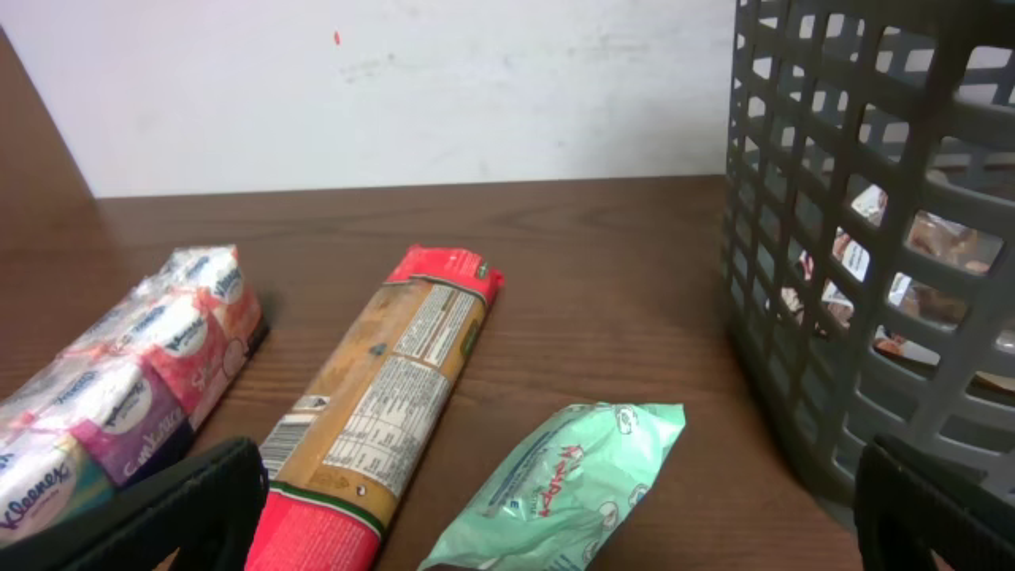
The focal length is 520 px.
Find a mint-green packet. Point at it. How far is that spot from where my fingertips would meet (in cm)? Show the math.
Where the fingertips would meet: pixel (505, 468), depth: about 9.5 cm
Mint-green packet: pixel (568, 484), depth: about 22.4 cm
Forward = object depth - fingertip depth = 22.4 - 9.5 = 12.9 cm
Right of the fingertips: about 2.6 cm
Down from the fingertips: about 5.3 cm
Distance = sqrt(forward^2 + right^2 + down^2) = sqrt(12.9^2 + 2.6^2 + 5.3^2) = 14.2 cm
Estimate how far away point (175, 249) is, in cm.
52.3
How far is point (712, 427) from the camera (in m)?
0.30
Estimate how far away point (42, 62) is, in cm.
55.6
